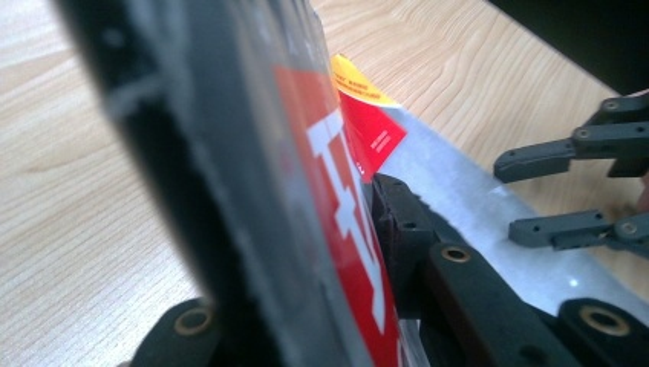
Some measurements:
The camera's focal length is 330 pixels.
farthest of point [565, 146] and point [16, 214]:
point [565, 146]
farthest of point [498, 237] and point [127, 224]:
point [498, 237]
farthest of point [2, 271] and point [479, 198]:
point [479, 198]
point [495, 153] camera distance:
22.6 centimeters
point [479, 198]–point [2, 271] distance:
22.9 centimeters
